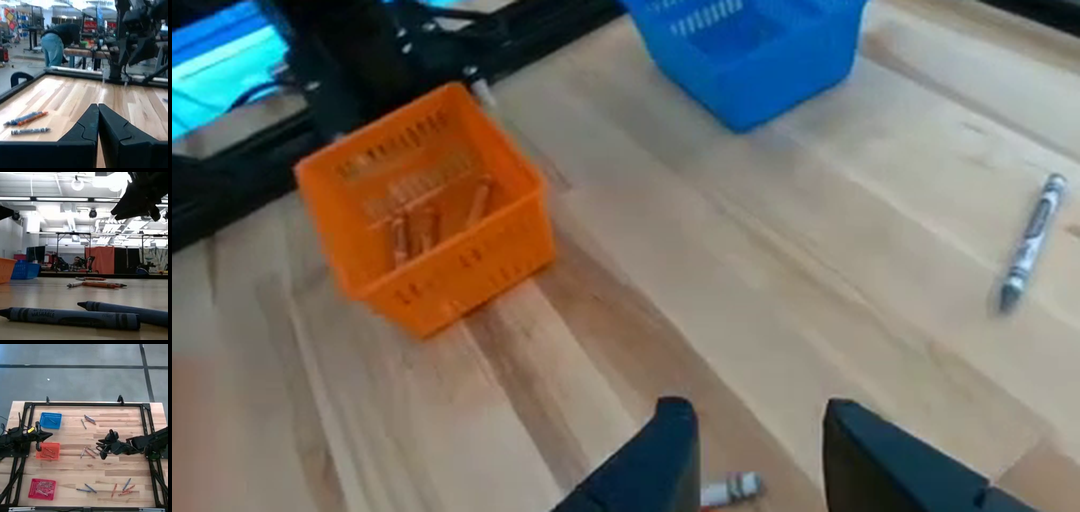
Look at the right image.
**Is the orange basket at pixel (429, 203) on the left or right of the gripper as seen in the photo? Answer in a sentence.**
Pretty sure it's left.

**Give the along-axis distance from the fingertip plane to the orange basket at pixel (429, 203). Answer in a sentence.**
The orange basket at pixel (429, 203) is 358 millimetres ahead.

